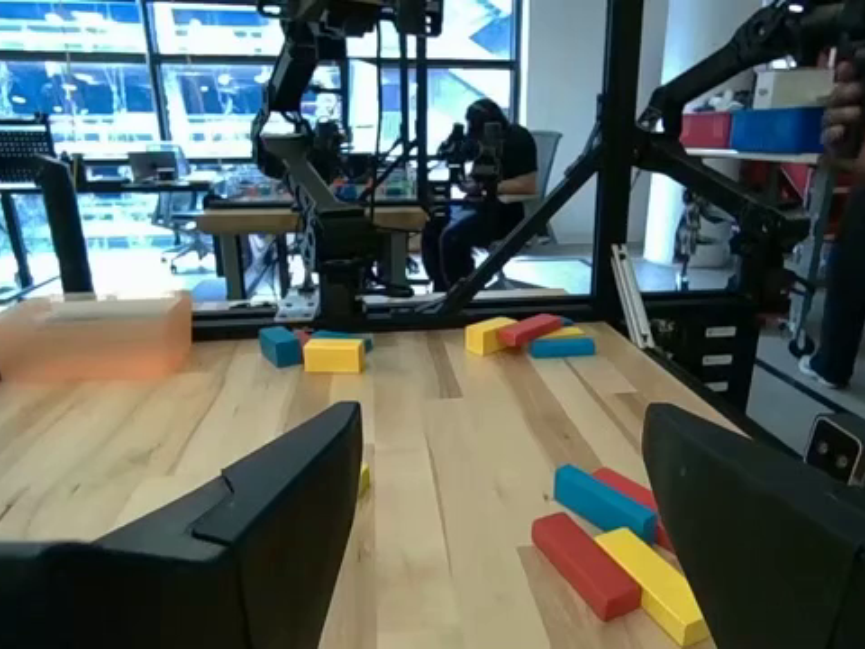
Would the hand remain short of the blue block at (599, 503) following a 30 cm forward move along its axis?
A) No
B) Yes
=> A) No
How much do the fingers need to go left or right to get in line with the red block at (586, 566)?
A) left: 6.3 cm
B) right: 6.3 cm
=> B) right: 6.3 cm
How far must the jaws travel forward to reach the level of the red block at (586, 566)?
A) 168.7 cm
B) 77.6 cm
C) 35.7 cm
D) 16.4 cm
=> D) 16.4 cm
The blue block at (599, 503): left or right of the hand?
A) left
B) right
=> B) right
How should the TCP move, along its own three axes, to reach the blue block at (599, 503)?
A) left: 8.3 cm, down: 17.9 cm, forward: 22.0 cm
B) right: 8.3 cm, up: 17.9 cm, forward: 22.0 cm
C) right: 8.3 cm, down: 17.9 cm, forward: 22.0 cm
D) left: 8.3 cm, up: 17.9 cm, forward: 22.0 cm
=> C) right: 8.3 cm, down: 17.9 cm, forward: 22.0 cm
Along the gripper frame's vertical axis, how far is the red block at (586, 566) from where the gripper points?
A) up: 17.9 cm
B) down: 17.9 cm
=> B) down: 17.9 cm
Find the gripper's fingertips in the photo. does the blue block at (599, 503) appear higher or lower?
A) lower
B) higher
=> A) lower
